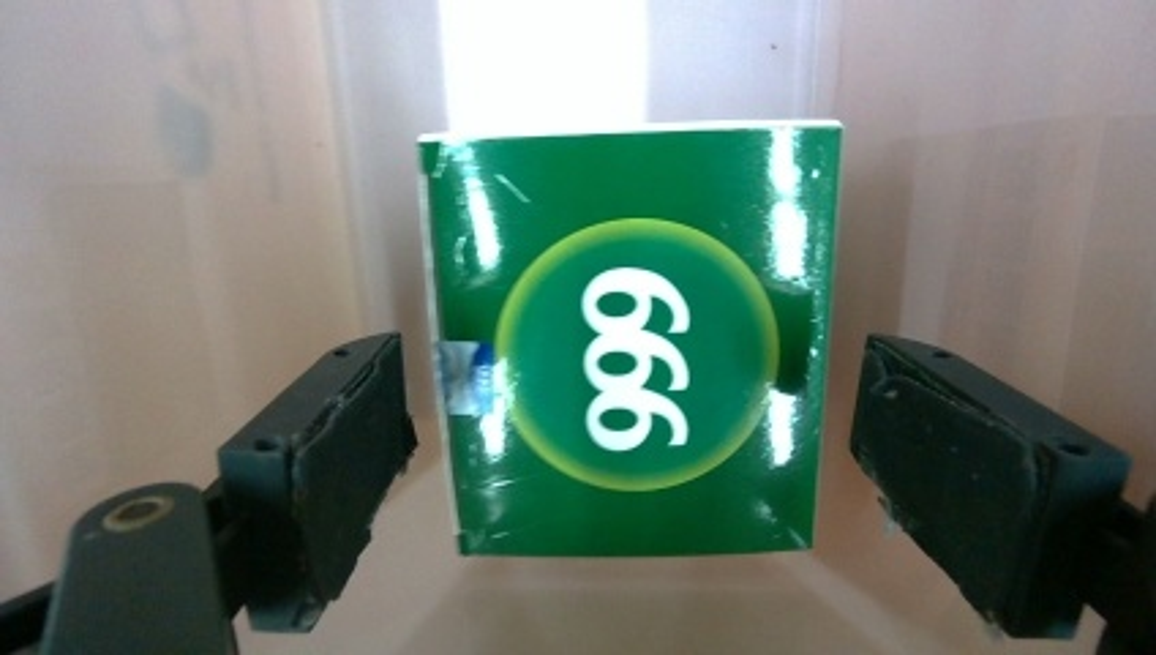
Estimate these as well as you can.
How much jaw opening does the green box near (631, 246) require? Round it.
~7 cm
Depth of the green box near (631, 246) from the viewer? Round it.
~11 cm
